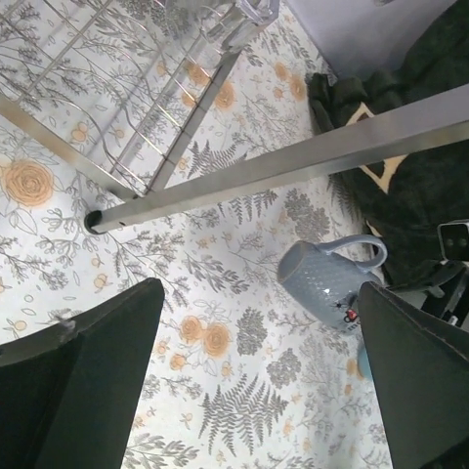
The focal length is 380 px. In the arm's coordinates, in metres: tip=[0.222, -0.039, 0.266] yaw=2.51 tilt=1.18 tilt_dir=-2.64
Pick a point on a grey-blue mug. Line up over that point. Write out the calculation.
Grey-blue mug: at (322, 278)
Spot straight below the gripper: (42, 283)
Offset right in the image ≈ 0.175 m
Offset up in the image ≈ 0.006 m
Image right, in the arm's axes = (cos(yaw), sin(yaw)) = (cos(2.51), sin(2.51)) = (-0.807, 0.590)
Image up, in the arm's axes = (-sin(yaw), cos(yaw)) = (-0.590, -0.807)
Move = offset right × image right + offset up × image up = 0.175 × (-0.807, 0.590) + 0.006 × (-0.590, -0.807) = (-0.145, 0.098) m
New position = tip + move = (0.222, -0.039) + (-0.145, 0.098) = (0.077, 0.059) m
Length of the move = √((-0.145)² + 0.098²) = 0.175 m
Lined up to begin with (within 0.02 m)? 0.175 ≥ 0.02, so no
